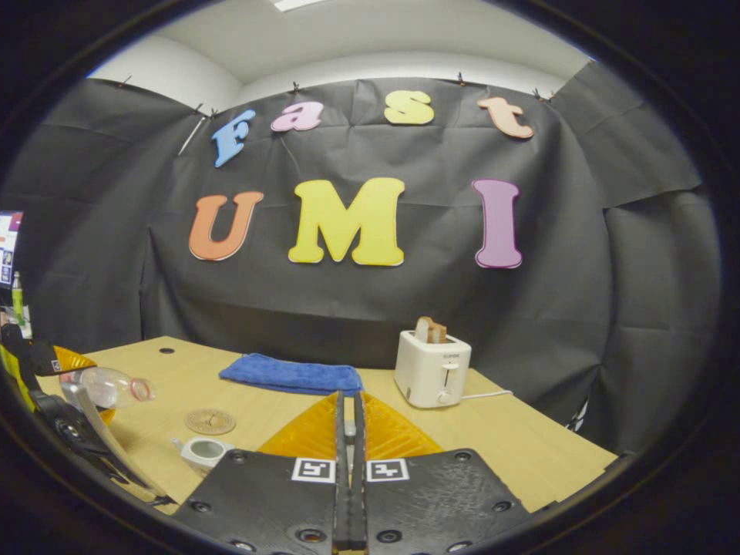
**Question:** Does point (499, 314) appear deeper in the image than point (314, 232)? (yes/no)
**Answer:** No.

**Question:** i need the depth for point (481, 111)
**Answer:** The distance between the camera and point (481, 111) comes out to 694 mm.

**Question:** How far from the camera would you say point (173, 243) is?
**Answer:** The distance between the lens and point (173, 243) is 784 mm.

**Question:** So how far away from us is point (449, 338) in this picture?
**Answer:** The depth of point (449, 338) is 533 mm.

**Question:** What's the as-the-crow-flies distance from point (532, 398) to point (314, 232)?
**Answer:** The actual distance between point (532, 398) and point (314, 232) is close to 886 mm.

